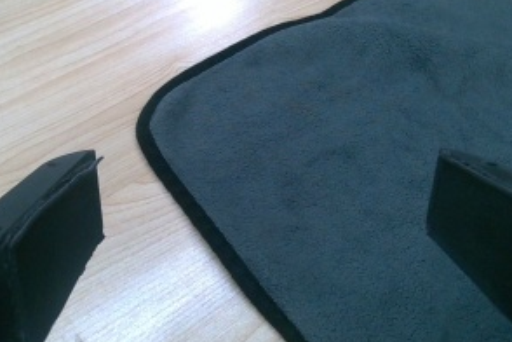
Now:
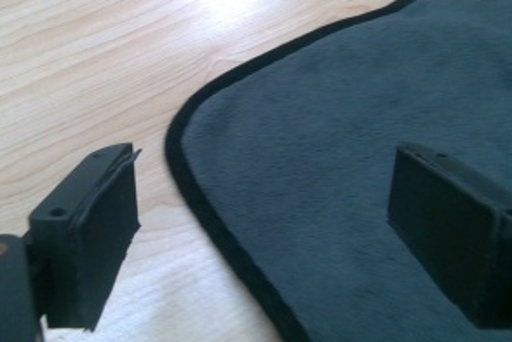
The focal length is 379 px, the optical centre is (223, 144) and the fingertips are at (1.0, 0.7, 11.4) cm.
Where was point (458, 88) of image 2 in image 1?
[375, 72]
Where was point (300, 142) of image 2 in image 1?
[245, 121]
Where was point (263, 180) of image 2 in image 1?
[215, 151]
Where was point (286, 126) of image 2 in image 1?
[234, 110]
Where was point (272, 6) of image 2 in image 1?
[226, 19]
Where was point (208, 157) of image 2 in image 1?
[171, 136]
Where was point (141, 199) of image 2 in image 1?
[116, 181]
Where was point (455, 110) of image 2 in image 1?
[371, 91]
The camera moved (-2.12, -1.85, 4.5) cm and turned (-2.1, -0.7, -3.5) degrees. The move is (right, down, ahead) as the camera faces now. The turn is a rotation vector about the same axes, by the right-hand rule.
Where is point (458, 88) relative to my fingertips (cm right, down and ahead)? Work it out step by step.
Match in image 1: (375, 72)
Lens distortion: small
Without the rotation = (375, 72) rotated by (2.1, 0.7, 3.5) degrees = (386, 67)
Disparity in x = 386 - 458 = -72 px
Pixels from centre = 386 - 223 = 163 px
Depth = (focal length * move right - pixels from centre * move ahead) / disparity = (379 * (-2.12) - 163 * 4.5) / (-72) = (-803.48 - 733.5) / (-72) = -1536.98 / (-72) = 21.3 cm
Right of the camera = (x - centre x) * depth / focal length = (458 - 223) * 21.3 / 379 = 13.2 cm
Down from the camera = (y - centre y) * depth / focal length = (88 - 144) * 21.3 / 379 = -3.1 cm
Offset = (right, down, depth) - fingertips = (13.2, -3.1, 21.3) - (1.0, 0.7, 11.4) = (12.2, -3.8, 9.9) cm
Would closing now pinch that exact spot? no
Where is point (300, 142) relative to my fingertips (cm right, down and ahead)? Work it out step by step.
Match in image 1: (245, 121)
Lens distortion: small
Without the rotation = (245, 121) rotated by (2.1, 0.7, 3.5) degrees = (252, 109)
Disparity in x = 252 - 300 = -48 px
Pixels from centre = 252 - 223 = 29 px
Depth = (focal length * move right - pixels from centre * move ahead) / disparity = (379 * (-2.12) - 29 * 4.5) / (-48) = (-803.48 - 130.5) / (-48) = -933.98 / (-48) = 19.5 cm
Right of the camera = (x - centre x) * depth / focal length = (300 - 223) * 19.5 / 379 = 4.0 cm
Down from the camera = (y - centre y) * depth / focal length = (142 - 144) * 19.5 / 379 = -0.1 cm
Offset = (right, down, depth) - fingertips = (4.0, -0.1, 19.5) - (1.0, 0.7, 11.4) = (3.0, -0.8, 8.1) cm
Would closing now pinch that exact spot? no
